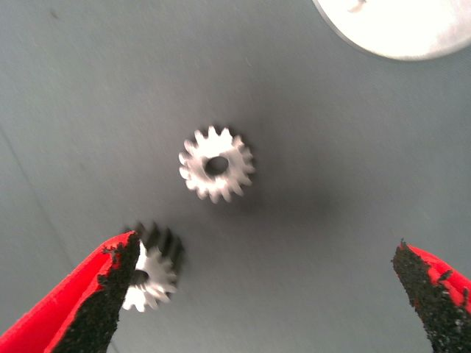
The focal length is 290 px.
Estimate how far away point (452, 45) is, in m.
0.17
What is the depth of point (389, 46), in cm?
16.7
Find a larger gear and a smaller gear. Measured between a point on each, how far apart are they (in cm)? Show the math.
Larger gear: pixel (153, 271), depth ≈ 18.0 cm
Smaller gear: pixel (217, 164), depth ≈ 17.4 cm
Offset across the image ≈ 7.8 cm
Depth offset = 18.0 − 17.4 = 0.6 cm
Distance = √(offset across the image² + depth offset²) = √(7.8² + 0.6²) = 7.8 cm
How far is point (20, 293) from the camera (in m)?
0.22
